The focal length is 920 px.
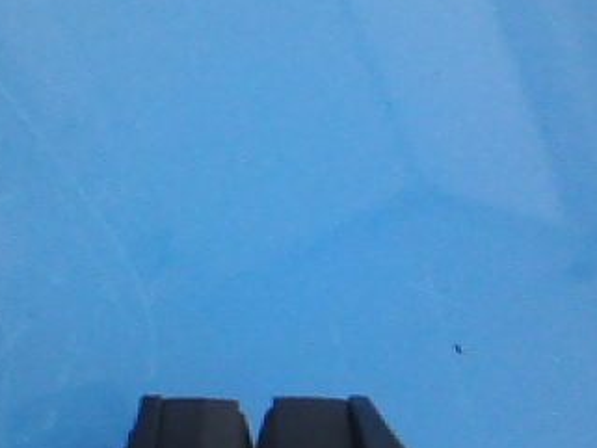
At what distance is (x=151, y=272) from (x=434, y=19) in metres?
0.076

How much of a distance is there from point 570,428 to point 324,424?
3.99 inches

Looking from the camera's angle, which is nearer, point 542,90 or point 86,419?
point 86,419

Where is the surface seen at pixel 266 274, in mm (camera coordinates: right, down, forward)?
(-6, 9, 163)

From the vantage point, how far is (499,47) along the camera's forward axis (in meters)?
0.188

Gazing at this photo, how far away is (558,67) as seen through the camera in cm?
19.4

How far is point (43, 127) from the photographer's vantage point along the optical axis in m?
0.148

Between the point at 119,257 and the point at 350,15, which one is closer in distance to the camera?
the point at 119,257

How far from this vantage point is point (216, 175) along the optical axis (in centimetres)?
16.1

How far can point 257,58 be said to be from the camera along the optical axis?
0.166 metres

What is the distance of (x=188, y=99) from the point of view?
0.160 meters

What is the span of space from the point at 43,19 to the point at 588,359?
0.127 metres

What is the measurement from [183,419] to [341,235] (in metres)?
0.073

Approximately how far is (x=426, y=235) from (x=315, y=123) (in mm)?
31

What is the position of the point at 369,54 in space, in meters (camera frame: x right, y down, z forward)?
(0.013, -0.032, 0.176)

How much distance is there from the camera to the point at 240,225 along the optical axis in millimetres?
162

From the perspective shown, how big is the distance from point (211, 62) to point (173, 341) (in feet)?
0.163

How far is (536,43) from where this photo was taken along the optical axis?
191 mm

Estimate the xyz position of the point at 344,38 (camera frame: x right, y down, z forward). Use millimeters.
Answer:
(9, -35, 174)

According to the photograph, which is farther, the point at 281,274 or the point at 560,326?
the point at 560,326

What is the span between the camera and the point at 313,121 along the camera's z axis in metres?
0.170
